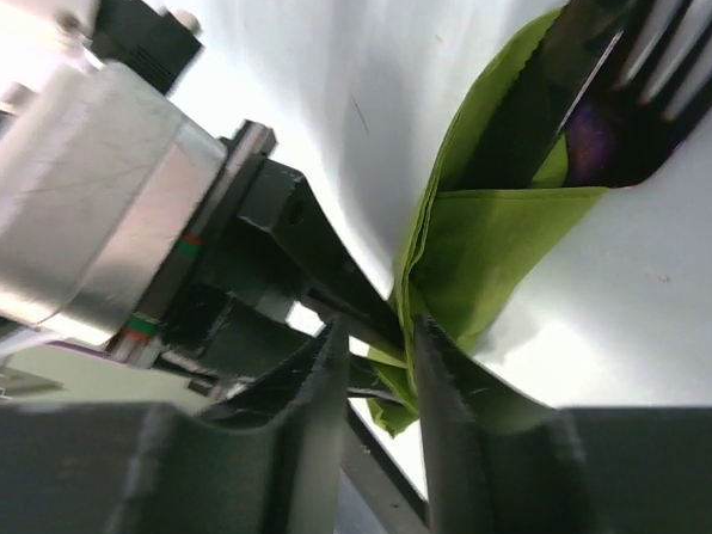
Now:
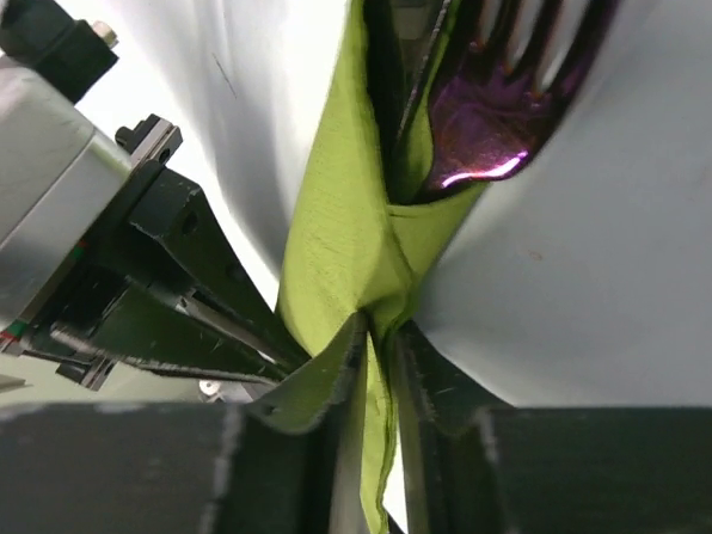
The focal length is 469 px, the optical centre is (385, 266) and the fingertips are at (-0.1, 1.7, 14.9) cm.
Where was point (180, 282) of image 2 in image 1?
[294, 280]
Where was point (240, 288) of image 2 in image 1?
[352, 280]
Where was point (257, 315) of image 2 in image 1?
[371, 307]
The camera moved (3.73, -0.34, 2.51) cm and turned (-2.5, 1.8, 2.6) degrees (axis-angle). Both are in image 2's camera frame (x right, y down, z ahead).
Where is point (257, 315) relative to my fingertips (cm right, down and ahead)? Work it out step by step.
Same point in image 1: (371, 307)
Lens distortion: small
With the camera's turn undone = (371, 307) rotated by (2.5, -1.8, -2.6) degrees = (358, 287)
Parallax in x = 358 − 257 = 101 px
Pixels from centre = 358 − 385 = -27 px
Depth = (focal length × move right − pixels from centre × move ahead) ÷ parallax = (469 × 3.73 − (-27) × 2.51) ÷ 101 = (1749.37 − (-67.77)) ÷ 101 = 1817.14 ÷ 101 = 18.0 cm
Right of the camera = (x − centre x) × depth ÷ focal length = (257 − 385) × 18.0 ÷ 469 = -4.9 cm
Down from the camera = (y − centre y) × depth ÷ focal length = (315 − 266) × 18.0 ÷ 469 = 1.9 cm
Offset = (right, down, depth) − fingertips = (-4.9, 1.9, 18.0) − (-0.1, 1.7, 14.9) = (-4.8, 0.2, 3.1) cm
Would closing now pinch that exact spot? no
